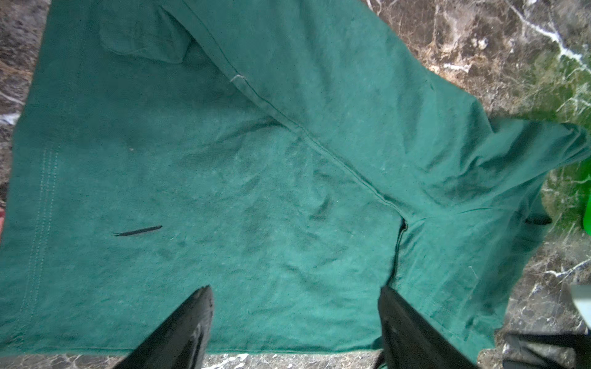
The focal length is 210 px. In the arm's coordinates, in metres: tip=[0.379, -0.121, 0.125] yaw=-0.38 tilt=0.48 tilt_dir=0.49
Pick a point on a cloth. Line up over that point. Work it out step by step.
Cloth: at (274, 139)
Where the gripper would land: (254, 224)
Gap right in the image ≈ 0.019 m
Gap up in the image ≈ 0.076 m
Image right, in the arm's axes = (cos(yaw), sin(yaw)) = (cos(-0.38), sin(-0.38)) = (0.929, -0.371)
Image up, in the arm's axes = (-sin(yaw), cos(yaw)) = (0.371, 0.929)
Move = gap right × image right + gap up × image up = 0.019 × (0.929, -0.371) + 0.076 × (0.371, 0.929) = (0.046, 0.064) m
Goal = tip + move = (0.379, -0.121) + (0.046, 0.064) = (0.425, -0.057) m
Distance to move = √(0.046² + 0.064²) = 0.079 m
Lined up before the move (within 0.02 m)? 0.079 ≥ 0.02, so no
